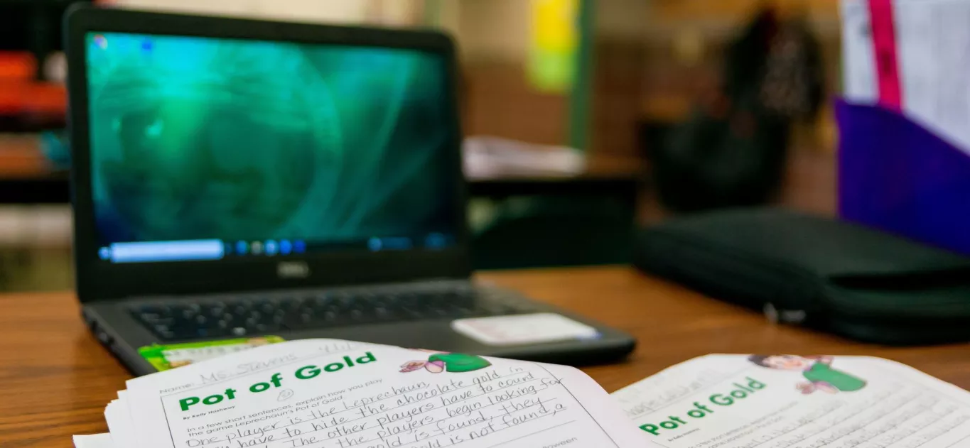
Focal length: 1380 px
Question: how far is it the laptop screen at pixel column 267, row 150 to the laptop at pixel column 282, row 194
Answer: 4 cm

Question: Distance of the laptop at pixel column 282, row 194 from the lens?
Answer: 103 cm

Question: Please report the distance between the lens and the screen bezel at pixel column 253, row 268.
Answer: 101 cm

